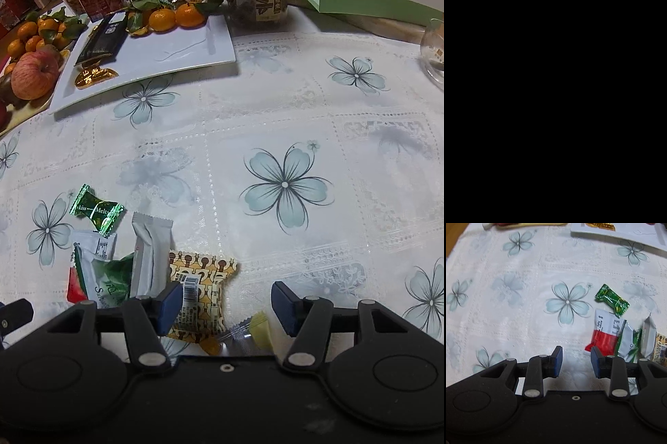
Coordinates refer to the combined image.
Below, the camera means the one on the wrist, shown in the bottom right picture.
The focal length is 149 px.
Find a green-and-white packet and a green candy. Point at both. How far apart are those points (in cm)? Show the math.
Green-and-white packet: at (628, 344), depth ≈ 19.8 cm
Green candy: at (611, 300), depth ≈ 24.0 cm
Offset in the image plane ≈ 6.7 cm
Depth offset = 24.0 − 19.8 = 4.2 cm
Distance = √(offset in the image plane² + depth offset²) = √(6.7² + 4.2²) = 7.9 cm
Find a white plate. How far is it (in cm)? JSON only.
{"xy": [634, 233], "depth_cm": 30.5}
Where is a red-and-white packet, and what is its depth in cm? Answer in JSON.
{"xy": [604, 334], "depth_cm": 22.8}
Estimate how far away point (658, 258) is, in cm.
29.1
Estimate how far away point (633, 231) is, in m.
0.307
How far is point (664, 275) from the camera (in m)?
0.278
